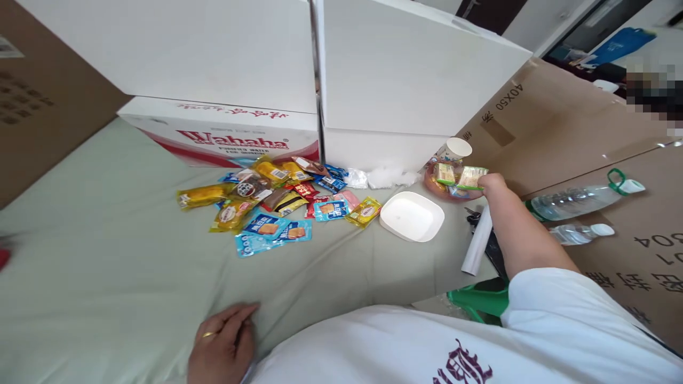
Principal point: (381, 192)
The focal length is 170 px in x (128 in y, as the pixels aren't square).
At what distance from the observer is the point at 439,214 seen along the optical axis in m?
0.498

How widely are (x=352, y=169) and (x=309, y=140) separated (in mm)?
166

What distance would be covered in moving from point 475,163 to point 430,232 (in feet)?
1.491

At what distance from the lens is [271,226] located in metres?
0.407

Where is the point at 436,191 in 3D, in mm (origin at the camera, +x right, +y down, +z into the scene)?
(196, -4, 599)

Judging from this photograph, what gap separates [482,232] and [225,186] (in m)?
0.720

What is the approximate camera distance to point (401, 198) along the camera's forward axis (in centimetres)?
53.0

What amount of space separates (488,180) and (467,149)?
24.7cm

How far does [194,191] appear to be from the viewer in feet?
1.273

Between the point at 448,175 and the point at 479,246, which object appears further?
the point at 448,175

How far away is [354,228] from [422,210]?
0.692ft

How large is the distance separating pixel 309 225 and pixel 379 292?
0.267 metres

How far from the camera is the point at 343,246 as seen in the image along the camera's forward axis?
1.369 ft

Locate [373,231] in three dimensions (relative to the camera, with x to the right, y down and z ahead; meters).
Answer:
(-0.021, 0.140, 0.460)

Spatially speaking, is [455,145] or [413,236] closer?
[413,236]

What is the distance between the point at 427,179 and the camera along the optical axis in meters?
0.598

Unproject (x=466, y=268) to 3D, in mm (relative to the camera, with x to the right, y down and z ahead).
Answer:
(228, 266, 447)

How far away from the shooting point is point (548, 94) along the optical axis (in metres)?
0.453

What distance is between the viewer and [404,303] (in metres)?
0.385

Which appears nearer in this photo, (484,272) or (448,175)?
(484,272)

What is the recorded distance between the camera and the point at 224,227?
1.219 ft
